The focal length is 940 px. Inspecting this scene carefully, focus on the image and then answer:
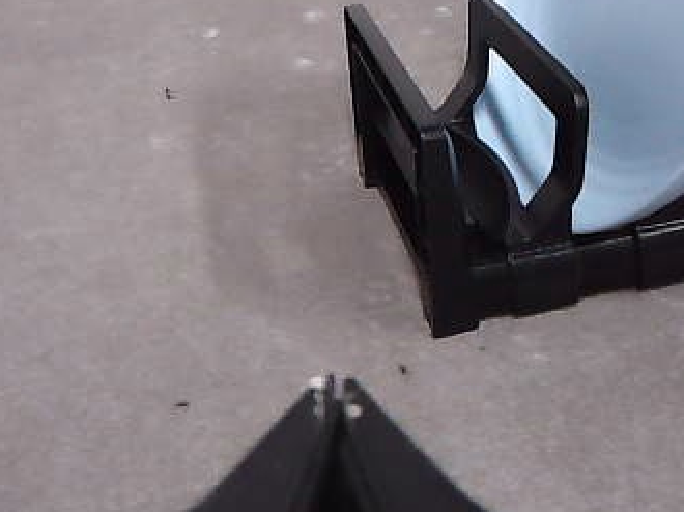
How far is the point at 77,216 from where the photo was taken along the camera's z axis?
0.40 meters

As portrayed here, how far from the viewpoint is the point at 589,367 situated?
298 millimetres

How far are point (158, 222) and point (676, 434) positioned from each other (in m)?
0.22

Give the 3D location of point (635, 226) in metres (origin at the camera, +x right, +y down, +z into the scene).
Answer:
(0.099, -0.010, 0.318)

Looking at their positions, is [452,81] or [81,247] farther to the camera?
[452,81]

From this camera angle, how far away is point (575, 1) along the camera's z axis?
375 millimetres

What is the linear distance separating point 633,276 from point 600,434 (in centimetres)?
7.0

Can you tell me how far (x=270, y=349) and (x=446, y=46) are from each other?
0.839 ft

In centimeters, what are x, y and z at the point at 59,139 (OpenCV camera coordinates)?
(-14.0, -5.7, 46.2)

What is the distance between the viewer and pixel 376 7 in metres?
0.57

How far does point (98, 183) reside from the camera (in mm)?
423

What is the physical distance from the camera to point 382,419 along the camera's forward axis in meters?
0.12

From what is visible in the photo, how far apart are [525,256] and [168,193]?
169mm

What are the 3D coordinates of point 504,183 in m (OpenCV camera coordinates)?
(0.059, -0.026, 0.340)

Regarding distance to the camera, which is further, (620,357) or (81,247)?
(81,247)

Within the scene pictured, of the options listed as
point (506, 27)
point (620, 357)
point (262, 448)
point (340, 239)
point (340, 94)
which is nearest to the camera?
point (262, 448)

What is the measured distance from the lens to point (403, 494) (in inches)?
3.78

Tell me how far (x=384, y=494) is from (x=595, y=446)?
19.0 cm

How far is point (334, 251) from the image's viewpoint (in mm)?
364

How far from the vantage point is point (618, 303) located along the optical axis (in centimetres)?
32.2

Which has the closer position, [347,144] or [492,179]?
[492,179]

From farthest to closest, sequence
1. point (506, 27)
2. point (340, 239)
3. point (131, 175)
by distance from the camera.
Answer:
point (131, 175), point (340, 239), point (506, 27)

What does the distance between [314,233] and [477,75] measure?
0.09m
